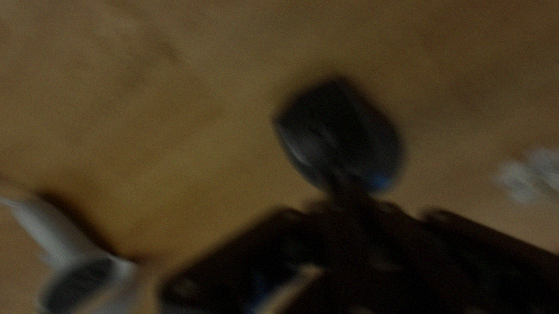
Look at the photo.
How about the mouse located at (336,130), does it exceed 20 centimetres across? Nope.
